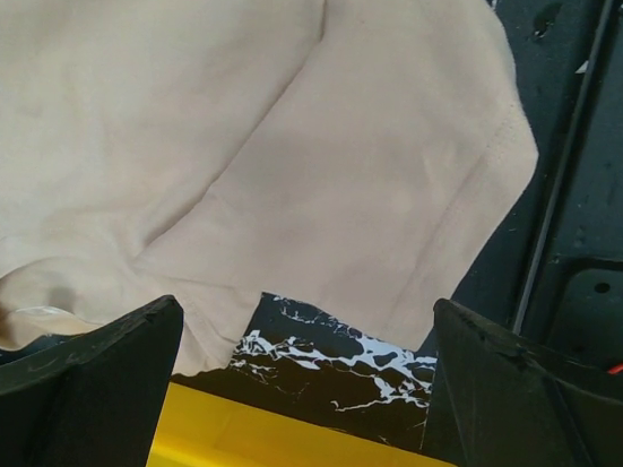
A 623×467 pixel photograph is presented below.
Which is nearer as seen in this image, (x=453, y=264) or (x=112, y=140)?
(x=453, y=264)

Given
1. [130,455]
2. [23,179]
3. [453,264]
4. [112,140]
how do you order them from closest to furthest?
[130,455]
[453,264]
[112,140]
[23,179]

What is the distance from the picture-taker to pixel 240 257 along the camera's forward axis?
0.25m

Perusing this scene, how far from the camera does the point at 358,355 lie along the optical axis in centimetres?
28.3

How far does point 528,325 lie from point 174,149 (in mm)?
214

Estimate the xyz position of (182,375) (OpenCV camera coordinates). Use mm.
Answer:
(-103, 114, 347)

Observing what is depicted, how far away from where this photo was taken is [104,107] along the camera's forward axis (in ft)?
0.78

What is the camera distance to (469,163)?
0.639ft

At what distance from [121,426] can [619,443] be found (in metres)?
0.10

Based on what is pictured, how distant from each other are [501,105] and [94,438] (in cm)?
17.6

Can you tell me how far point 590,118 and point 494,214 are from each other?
0.05m

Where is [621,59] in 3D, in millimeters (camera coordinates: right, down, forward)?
(116, -65, 166)

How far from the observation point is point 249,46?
20.1 cm

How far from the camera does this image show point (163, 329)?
5.13 inches

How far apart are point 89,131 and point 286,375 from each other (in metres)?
0.20

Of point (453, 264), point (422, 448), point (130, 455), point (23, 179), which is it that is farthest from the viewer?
point (422, 448)

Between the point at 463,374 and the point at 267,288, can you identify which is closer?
the point at 463,374

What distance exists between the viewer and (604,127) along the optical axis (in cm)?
17.8

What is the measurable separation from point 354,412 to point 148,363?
0.23m

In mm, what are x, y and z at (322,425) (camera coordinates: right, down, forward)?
(9, 146, 329)

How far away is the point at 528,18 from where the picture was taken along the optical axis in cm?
17.7

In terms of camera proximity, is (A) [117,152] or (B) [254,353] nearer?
(A) [117,152]

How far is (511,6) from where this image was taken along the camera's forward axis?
0.580 ft
